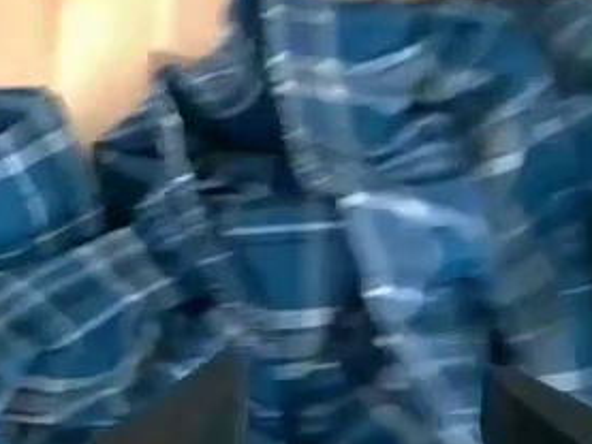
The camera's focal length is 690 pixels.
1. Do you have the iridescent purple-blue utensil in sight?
Nope
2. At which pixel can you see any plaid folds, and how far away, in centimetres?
(323, 331), 23.0 centimeters
